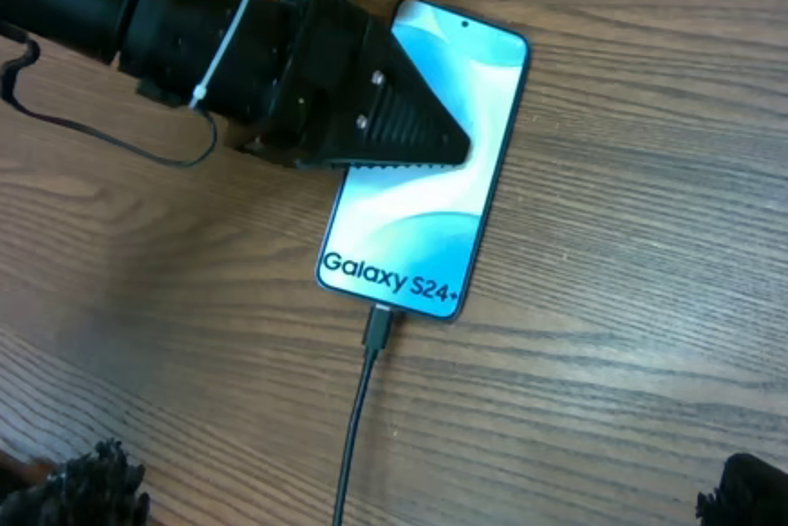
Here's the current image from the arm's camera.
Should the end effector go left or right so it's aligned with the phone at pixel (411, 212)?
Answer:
Left
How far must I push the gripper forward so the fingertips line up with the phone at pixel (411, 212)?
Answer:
22.0 centimetres
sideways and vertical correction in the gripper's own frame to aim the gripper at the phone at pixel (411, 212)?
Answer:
1.5 centimetres to the left; 3.1 centimetres down
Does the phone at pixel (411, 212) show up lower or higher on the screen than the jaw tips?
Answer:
Higher
